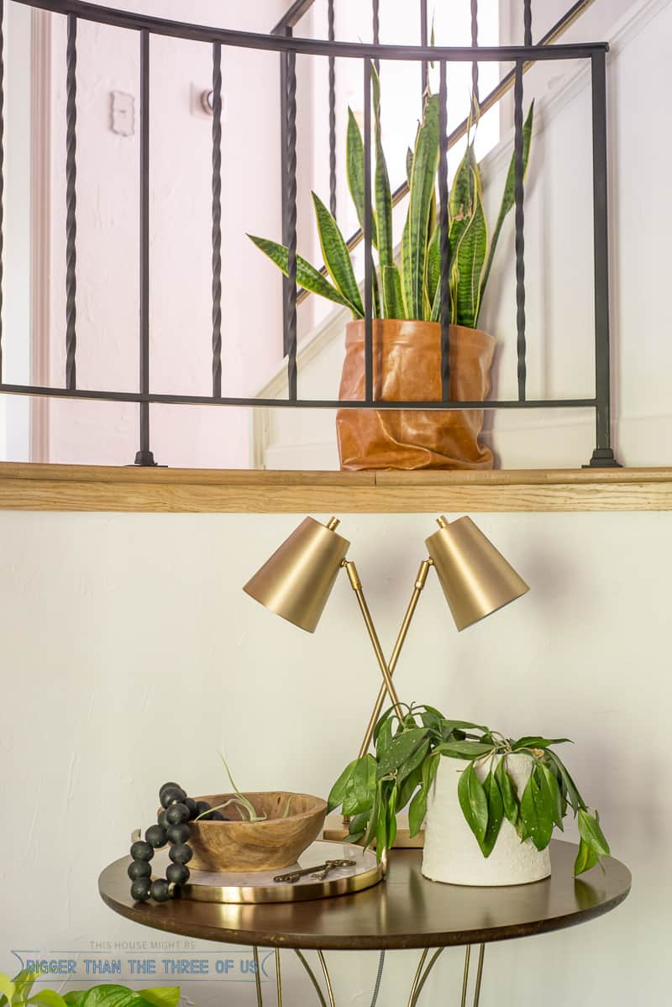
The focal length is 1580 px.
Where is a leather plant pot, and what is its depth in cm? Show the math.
Location: (409, 385)
Opposite edges: (373, 467), (455, 327)
Size in pixels = √((455 − 373)² + (467 − 327)²) = 162 px
True size ≈ 26.9 cm
Distance = focal length × true size / size in pixels = 1580 × 26.9 / 162 = 262.4 cm
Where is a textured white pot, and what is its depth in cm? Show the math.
Location: (463, 843)
Opposite edges: (438, 763), (506, 884)
Size in pixels = √((506 − 438)² + (884 − 763)²) = 139 px
True size ≈ 17.0 cm
Distance = focal length × true size / size in pixels = 1580 × 17.0 / 139 = 193.2 cm
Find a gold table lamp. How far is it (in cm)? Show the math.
Location: (324, 559)
Opposite edges: (243, 590), (524, 583)
Size in pixels = √((524 − 243)² + (590 − 583)²) = 281 px
True size ≈ 36.7 cm
Distance = focal length × true size / size in pixels = 1580 × 36.7 / 281 = 206.4 cm
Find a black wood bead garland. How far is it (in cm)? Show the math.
Location: (160, 839)
Opposite edges: (144, 901), (186, 794)
Size in pixels = √((186 − 144)² + (901 − 794)²) = 115 px
True size ≈ 13.9 cm
Distance = focal length × true size / size in pixels = 1580 × 13.9 / 115 = 191.0 cm
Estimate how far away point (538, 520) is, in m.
2.390
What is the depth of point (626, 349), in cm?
256.3
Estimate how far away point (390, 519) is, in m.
2.399
